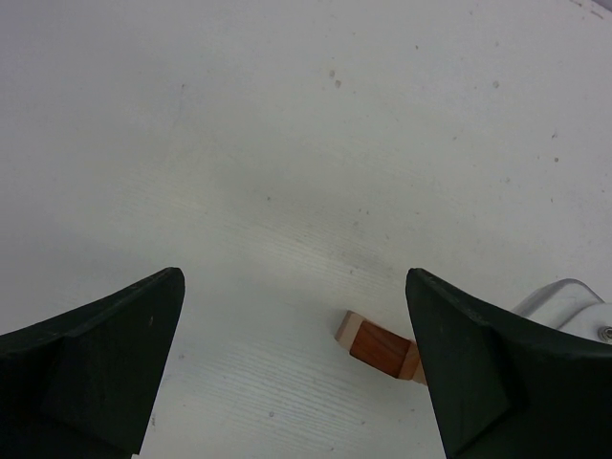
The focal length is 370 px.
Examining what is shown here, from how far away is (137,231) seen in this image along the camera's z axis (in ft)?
1.026

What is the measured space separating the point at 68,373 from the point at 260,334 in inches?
10.25

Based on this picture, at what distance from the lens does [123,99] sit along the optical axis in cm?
31.9

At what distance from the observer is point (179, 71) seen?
1.087 ft

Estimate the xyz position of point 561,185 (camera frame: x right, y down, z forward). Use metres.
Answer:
(0.283, -0.053, 0.418)

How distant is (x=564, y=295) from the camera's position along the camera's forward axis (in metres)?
0.140

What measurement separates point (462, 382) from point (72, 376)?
0.302ft

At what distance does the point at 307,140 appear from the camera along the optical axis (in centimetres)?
35.3

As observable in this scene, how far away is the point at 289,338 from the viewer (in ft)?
1.098

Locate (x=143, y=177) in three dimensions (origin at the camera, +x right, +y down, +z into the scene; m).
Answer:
(-0.144, -0.047, 0.317)

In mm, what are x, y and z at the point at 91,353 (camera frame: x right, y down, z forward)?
(-50, 27, 83)

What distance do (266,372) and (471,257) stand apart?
0.235m

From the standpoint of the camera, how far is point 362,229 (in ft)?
1.177

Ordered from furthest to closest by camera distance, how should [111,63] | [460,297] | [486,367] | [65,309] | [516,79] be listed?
[516,79], [111,63], [65,309], [460,297], [486,367]

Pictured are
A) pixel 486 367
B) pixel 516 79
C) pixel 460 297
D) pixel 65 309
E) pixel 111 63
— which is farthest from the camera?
pixel 516 79

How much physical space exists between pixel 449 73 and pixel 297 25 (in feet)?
0.549

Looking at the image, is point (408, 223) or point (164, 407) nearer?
point (164, 407)

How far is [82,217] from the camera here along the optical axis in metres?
0.304

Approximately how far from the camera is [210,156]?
0.331 m

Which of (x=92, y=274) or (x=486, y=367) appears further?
(x=92, y=274)

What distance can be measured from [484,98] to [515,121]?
45 millimetres

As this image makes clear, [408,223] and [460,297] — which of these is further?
[408,223]

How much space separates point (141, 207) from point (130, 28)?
0.160 m
